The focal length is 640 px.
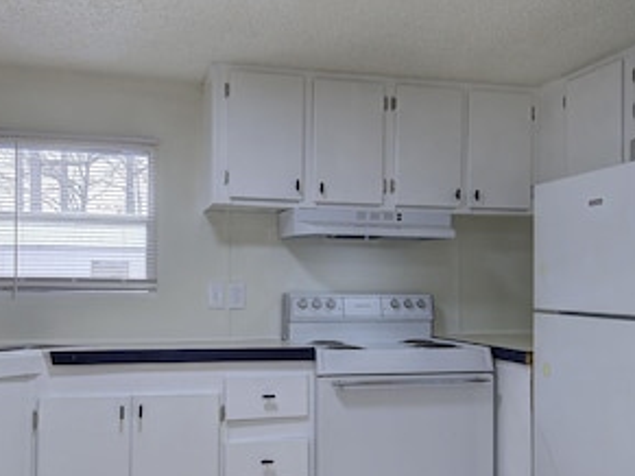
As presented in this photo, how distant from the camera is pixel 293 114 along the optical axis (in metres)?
2.91

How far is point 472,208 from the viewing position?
3175 mm

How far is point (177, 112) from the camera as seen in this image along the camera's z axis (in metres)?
3.12

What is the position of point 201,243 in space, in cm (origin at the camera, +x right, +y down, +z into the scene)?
(-57, 3, 311)

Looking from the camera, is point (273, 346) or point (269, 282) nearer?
point (273, 346)

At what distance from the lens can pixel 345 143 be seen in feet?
9.78

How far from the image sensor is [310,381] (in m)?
2.65

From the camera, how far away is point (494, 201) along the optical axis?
10.5 ft

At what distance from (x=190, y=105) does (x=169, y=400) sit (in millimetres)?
1441

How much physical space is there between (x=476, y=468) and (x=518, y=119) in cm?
167

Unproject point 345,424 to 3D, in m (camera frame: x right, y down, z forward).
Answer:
(0.11, 0.77, 2.62)

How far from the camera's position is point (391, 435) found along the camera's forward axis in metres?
2.67

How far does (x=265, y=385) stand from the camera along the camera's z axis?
2.58 metres

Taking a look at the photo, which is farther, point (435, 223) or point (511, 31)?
point (435, 223)

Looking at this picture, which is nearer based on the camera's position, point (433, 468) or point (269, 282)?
point (433, 468)

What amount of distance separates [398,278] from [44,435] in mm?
1857

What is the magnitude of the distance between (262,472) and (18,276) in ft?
4.64

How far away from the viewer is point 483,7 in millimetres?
2400

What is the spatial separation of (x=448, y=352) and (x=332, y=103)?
1.21 meters

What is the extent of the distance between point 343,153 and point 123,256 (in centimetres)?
113

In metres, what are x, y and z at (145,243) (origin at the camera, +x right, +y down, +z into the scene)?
(-0.83, 0.03, 3.03)
